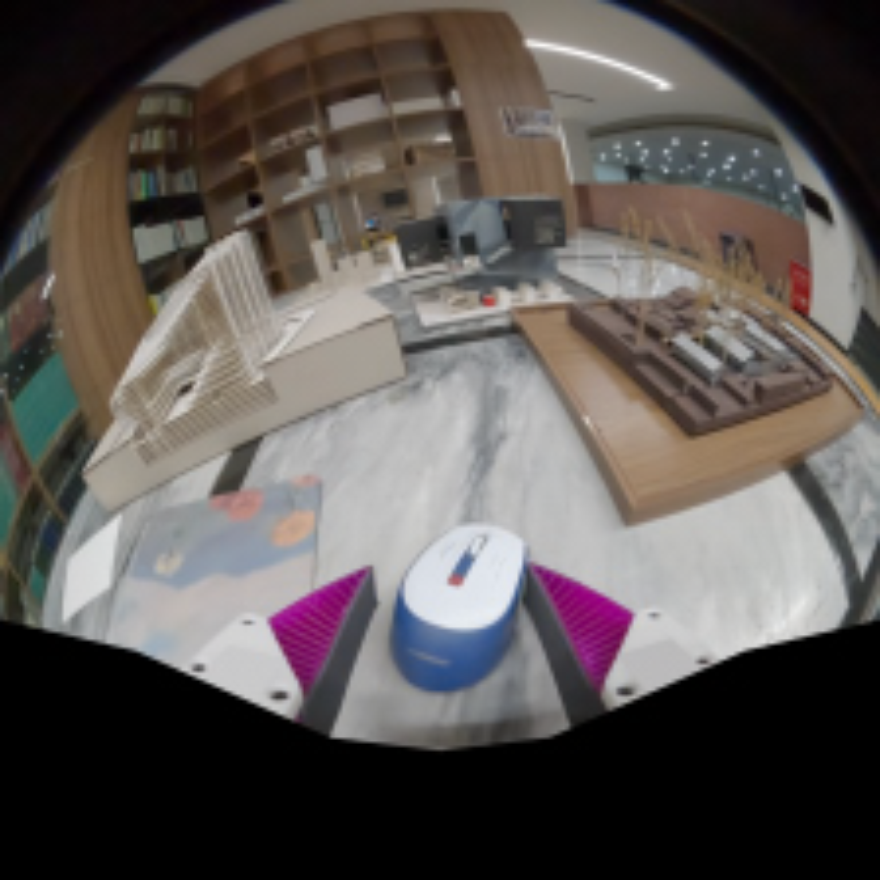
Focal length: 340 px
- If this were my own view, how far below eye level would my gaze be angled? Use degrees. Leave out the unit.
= 38
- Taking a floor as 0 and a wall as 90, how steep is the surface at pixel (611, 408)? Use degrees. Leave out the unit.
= 0
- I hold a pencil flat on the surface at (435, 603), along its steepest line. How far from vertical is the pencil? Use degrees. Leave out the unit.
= 79
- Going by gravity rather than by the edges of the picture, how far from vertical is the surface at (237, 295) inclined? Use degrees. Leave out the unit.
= 2
